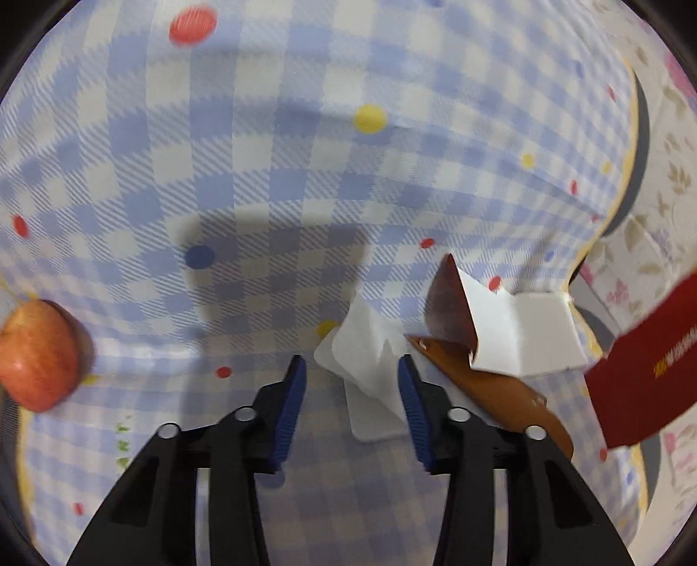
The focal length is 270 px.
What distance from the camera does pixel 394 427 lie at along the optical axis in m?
0.132

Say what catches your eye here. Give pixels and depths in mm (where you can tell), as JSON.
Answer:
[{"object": "checked cloth", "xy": [278, 244], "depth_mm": 122}, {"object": "apple", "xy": [37, 355]}]

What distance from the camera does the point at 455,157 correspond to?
11.0cm

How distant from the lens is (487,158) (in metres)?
0.115

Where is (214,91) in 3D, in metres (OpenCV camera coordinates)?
(-0.044, -0.066, 0.059)

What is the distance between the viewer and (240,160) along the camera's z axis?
0.083m

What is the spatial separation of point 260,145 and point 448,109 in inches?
3.16

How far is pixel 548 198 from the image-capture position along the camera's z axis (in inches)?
5.83

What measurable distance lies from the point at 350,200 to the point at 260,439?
102 mm

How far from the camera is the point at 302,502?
10.1 cm

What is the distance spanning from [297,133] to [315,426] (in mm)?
138

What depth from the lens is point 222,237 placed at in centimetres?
10.6

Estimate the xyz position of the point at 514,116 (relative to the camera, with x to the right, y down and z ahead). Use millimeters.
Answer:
(87, -96, 99)

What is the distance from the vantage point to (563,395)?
170 mm

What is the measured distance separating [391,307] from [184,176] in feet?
0.498

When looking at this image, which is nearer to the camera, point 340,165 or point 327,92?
point 327,92

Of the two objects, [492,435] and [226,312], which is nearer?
[492,435]
